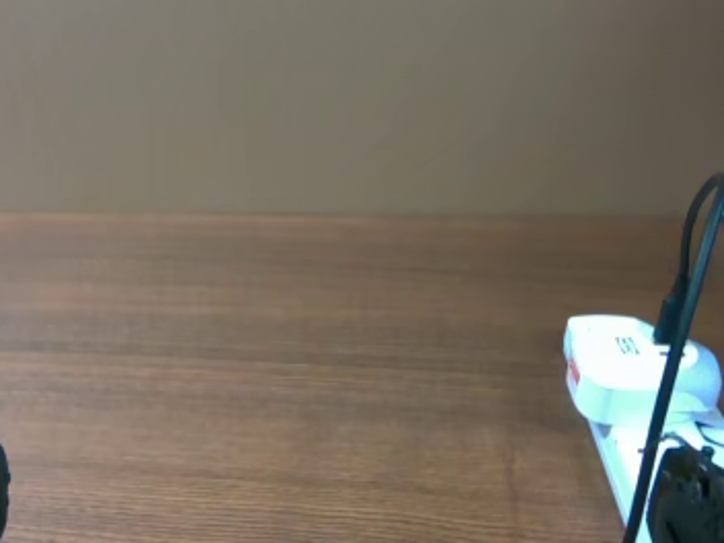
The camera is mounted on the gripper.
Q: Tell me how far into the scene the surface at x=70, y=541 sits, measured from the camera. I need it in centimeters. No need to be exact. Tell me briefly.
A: The surface at x=70, y=541 lies at roughly 31 centimeters from the camera.
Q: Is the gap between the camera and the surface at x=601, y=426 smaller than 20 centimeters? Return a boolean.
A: false
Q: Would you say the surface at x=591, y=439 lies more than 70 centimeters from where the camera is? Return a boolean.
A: false
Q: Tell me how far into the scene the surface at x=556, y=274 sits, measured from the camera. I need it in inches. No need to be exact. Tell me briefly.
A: Seen from the camera, the surface at x=556, y=274 lies at a depth of 21 inches.
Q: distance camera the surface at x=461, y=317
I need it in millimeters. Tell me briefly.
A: Along the camera's viewing axis, the surface at x=461, y=317 is 484 millimeters out.
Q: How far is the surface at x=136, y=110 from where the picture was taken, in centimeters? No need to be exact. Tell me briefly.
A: The surface at x=136, y=110 has a depth from the camera of 60 centimeters.
